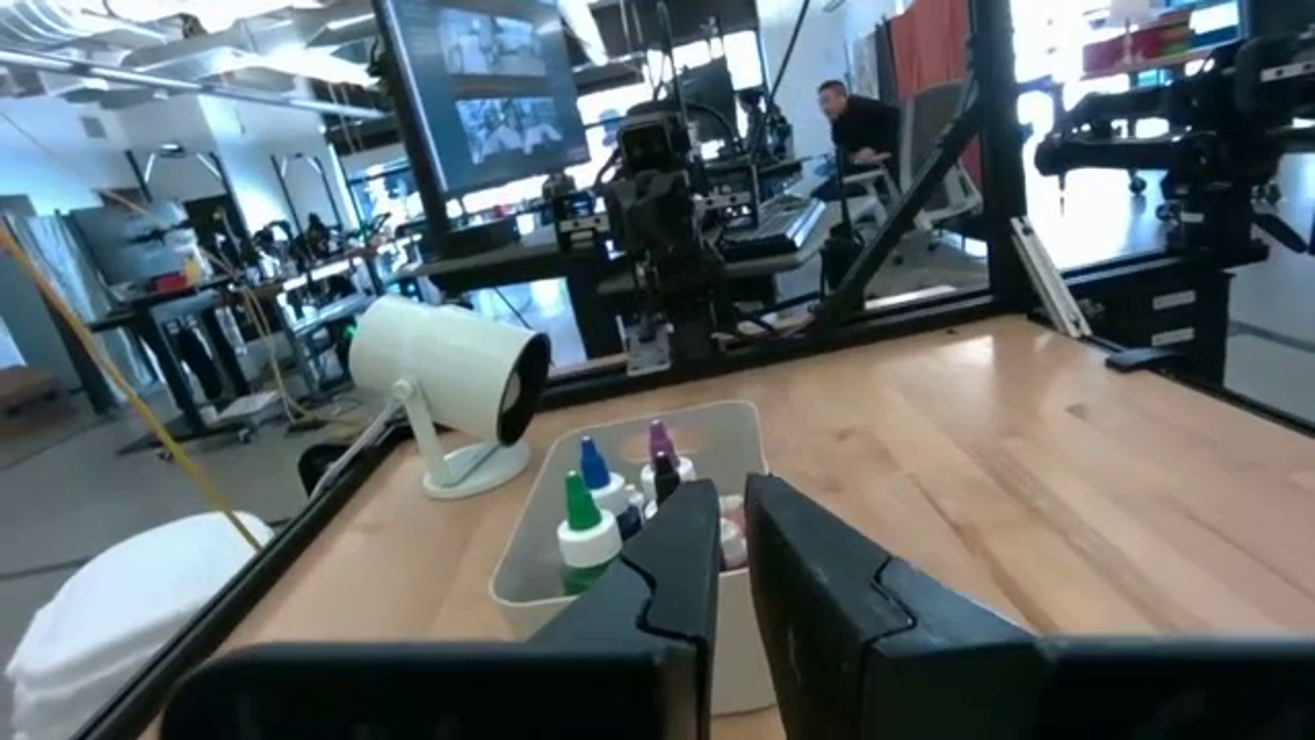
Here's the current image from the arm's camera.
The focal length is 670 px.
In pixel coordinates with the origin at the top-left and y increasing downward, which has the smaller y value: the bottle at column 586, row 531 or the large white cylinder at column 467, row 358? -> the large white cylinder
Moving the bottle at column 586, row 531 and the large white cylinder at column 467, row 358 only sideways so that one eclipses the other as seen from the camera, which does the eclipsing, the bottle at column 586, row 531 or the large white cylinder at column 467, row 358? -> the bottle
